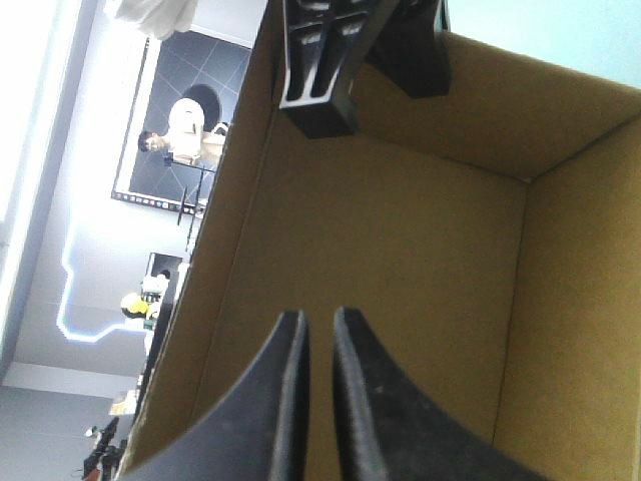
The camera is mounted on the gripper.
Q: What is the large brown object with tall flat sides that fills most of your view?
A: It is an open cardboard box.
Q: Need depth of the box floor at (x=401, y=252) from the camera. Use feet.
A: 0.9
Q: Determine whether the surface at (x=83, y=305) is located at a distance greater than 30 feet from the camera. Answer yes or no.
A: no
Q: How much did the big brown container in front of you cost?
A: I can't tell from the photo.
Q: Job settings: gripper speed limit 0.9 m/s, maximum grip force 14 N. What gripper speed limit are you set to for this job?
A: 0.9 m/s
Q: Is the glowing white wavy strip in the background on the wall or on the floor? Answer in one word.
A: Wall
